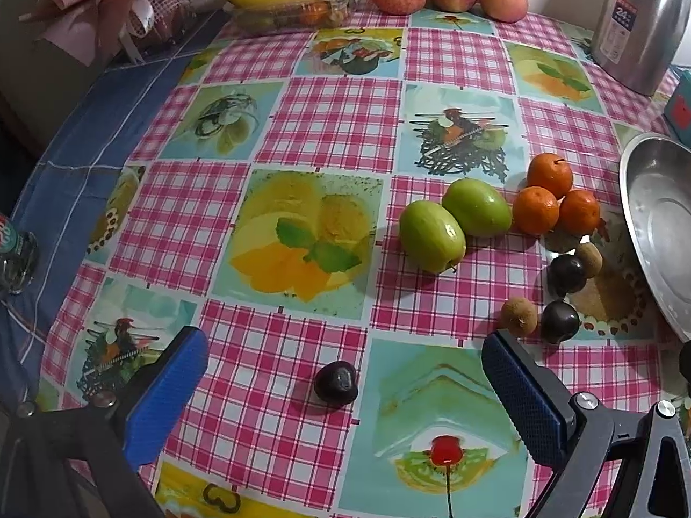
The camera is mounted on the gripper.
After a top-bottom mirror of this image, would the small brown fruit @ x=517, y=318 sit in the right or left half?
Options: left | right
right
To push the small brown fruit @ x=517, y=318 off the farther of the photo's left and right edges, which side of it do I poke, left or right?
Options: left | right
right
